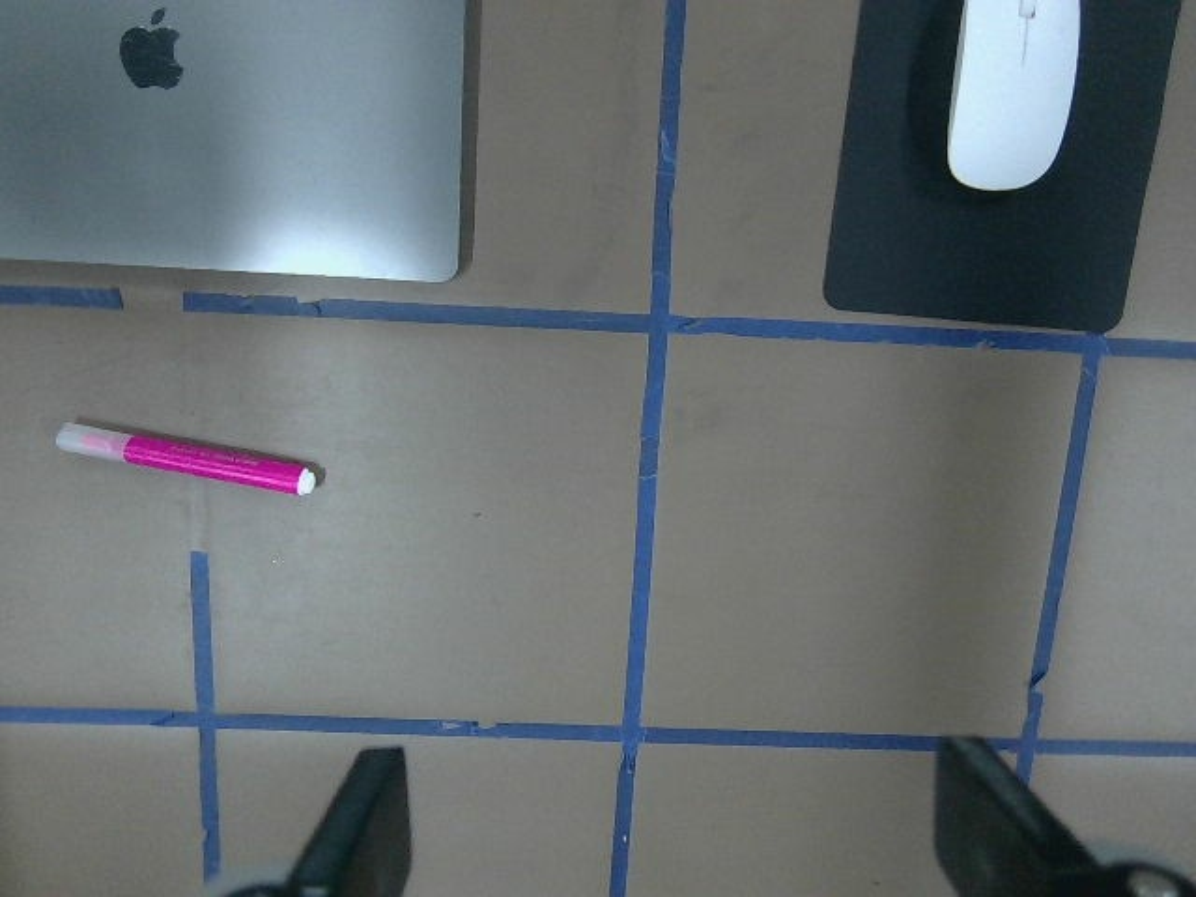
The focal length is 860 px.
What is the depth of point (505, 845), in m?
0.522
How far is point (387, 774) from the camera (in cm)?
13.4
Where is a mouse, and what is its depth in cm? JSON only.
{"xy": [1013, 94], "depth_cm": 42.1}
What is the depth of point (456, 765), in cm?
51.0
